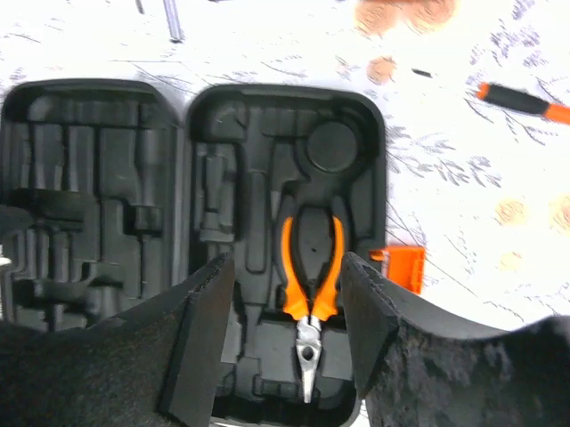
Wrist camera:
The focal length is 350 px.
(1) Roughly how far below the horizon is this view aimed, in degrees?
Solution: 80 deg
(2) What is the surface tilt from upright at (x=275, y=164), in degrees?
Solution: 77 deg
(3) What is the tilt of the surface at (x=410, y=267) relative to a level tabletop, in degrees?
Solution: 5 deg
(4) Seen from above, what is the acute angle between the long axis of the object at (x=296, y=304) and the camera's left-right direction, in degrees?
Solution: 86 deg
